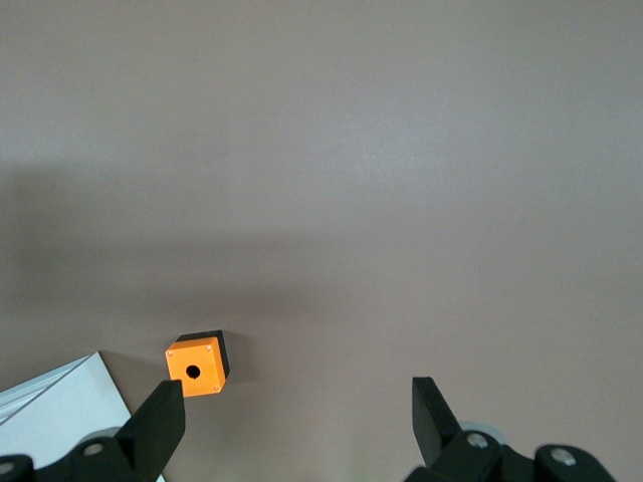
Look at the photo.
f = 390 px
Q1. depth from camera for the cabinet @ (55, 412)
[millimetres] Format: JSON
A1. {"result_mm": 511}

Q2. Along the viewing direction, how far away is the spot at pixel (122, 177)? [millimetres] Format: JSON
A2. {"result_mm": 603}

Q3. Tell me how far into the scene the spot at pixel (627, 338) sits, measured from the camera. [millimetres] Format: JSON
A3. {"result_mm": 639}

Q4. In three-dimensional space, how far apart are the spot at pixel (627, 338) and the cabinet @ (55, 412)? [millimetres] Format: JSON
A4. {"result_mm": 872}

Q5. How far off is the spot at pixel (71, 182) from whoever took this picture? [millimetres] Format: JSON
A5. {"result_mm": 604}

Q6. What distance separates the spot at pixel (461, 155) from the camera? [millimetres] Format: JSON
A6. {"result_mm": 597}

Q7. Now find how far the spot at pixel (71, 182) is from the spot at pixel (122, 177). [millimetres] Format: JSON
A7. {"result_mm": 81}

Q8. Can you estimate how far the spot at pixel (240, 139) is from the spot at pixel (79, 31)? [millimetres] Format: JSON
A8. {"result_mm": 281}

